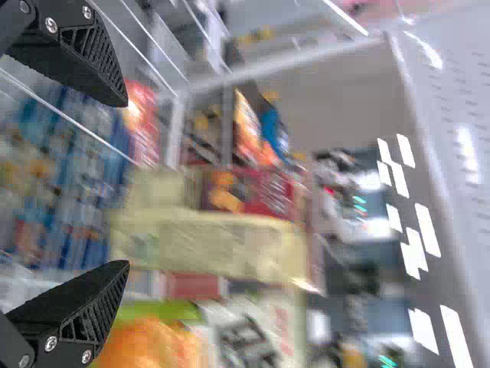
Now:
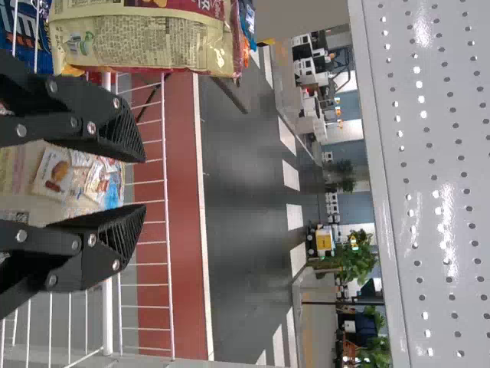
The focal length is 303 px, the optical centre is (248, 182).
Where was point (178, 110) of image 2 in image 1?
hidden
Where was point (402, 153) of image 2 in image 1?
out of view
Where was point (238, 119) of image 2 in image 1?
hidden
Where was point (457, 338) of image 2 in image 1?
out of view
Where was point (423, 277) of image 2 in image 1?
out of view
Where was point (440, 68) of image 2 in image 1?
out of view
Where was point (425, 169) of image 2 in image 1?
out of view
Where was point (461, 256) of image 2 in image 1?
out of view
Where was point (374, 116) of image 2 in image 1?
out of view
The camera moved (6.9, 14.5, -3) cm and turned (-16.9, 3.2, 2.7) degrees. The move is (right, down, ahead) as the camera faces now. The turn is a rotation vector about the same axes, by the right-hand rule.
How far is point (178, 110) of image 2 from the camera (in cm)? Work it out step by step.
Match in image 1: hidden, so can't triangulate
Estimated depth ≈ 260.5 cm
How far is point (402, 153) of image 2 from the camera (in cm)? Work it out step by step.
Match in image 1: out of view, so can't triangulate
Estimated depth ≈ 29.9 cm
